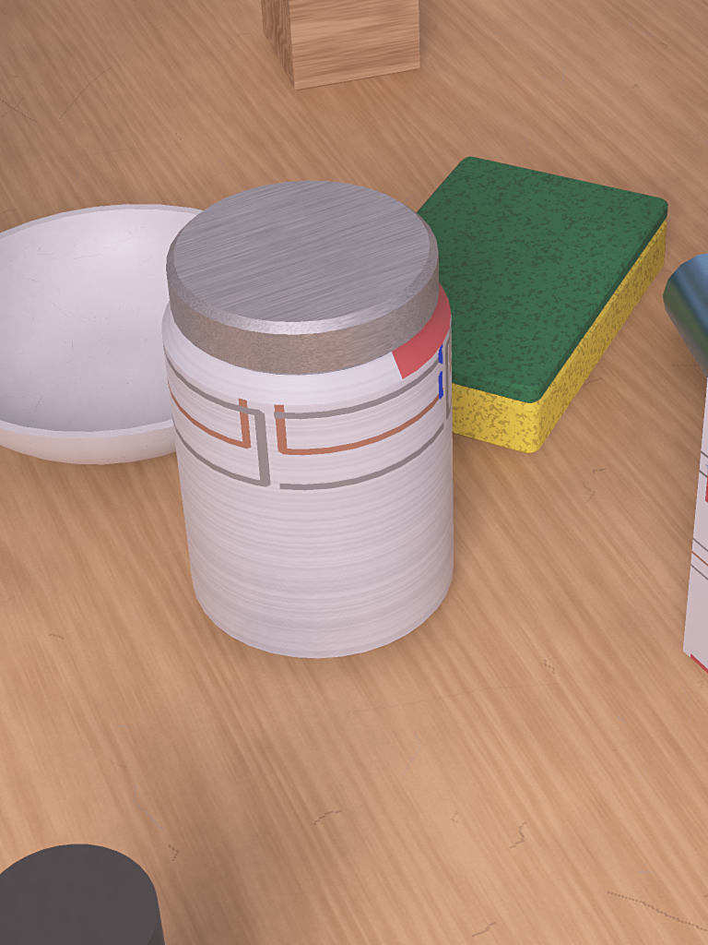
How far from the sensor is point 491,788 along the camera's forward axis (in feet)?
1.591

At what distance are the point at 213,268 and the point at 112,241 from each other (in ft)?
0.580

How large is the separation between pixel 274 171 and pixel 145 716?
0.266 meters

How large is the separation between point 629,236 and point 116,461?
17.9 centimetres

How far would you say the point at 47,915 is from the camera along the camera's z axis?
324mm

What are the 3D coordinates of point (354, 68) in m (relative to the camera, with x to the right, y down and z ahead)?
(0.000, -0.153, 0.757)

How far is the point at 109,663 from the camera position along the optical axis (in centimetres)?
52.3

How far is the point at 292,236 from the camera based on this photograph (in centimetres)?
48.0

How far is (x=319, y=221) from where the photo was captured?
0.484m

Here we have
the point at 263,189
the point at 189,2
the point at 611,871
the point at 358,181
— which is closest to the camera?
the point at 611,871

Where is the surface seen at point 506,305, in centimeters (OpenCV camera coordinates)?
(4.6, -5.0, 59.8)

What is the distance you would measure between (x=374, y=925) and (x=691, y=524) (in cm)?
16.2

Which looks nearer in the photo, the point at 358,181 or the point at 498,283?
the point at 498,283

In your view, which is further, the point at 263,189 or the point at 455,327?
the point at 455,327

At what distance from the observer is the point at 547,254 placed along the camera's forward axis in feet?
2.029

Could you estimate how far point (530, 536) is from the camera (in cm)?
55.5

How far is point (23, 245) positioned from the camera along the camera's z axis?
0.631 m
